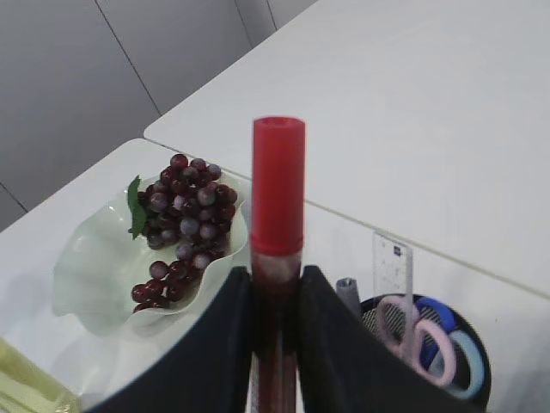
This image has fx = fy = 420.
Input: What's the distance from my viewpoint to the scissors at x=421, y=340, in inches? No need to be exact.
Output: 9
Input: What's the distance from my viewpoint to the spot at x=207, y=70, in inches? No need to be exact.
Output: 53
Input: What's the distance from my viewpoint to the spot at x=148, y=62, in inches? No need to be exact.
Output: 47
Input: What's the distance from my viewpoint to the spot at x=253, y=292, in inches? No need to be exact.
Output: 4
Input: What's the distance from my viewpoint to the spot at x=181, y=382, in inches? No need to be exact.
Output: 3
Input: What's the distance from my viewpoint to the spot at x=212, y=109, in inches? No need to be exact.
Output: 30
